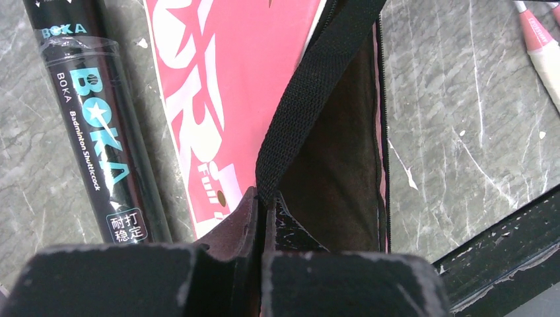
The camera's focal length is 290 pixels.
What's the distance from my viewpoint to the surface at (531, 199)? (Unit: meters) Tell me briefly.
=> That's 0.377 m.
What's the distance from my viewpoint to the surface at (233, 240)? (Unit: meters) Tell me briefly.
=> That's 0.081 m.
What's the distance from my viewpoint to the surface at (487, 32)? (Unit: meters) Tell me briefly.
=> That's 0.339 m.
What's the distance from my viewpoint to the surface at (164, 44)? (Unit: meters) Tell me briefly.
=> That's 0.312 m.
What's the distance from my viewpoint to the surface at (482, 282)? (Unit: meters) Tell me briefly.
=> That's 0.390 m.
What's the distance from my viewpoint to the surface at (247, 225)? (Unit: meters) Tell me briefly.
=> That's 0.094 m.
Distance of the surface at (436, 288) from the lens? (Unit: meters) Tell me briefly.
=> Roughly 0.032 m.
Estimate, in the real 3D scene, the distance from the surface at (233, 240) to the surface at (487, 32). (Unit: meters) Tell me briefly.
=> Just about 0.409 m.
